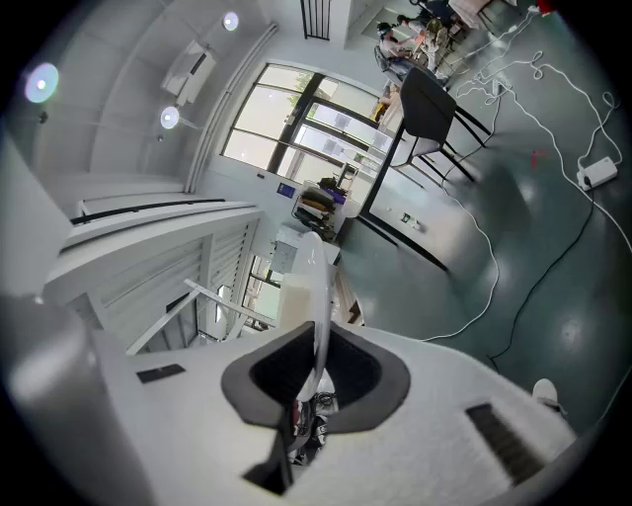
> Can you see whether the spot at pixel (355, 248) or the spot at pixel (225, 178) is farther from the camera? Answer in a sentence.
The spot at pixel (225, 178) lies farther out.
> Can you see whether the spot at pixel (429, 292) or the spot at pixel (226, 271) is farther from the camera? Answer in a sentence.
The spot at pixel (226, 271) lies farther out.
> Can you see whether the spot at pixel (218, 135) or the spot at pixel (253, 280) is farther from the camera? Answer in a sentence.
The spot at pixel (253, 280) lies farther out.
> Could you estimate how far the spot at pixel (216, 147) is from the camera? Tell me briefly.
Somewhere near 3.48 meters.
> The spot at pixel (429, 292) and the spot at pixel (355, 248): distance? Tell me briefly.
Around 1.96 meters.
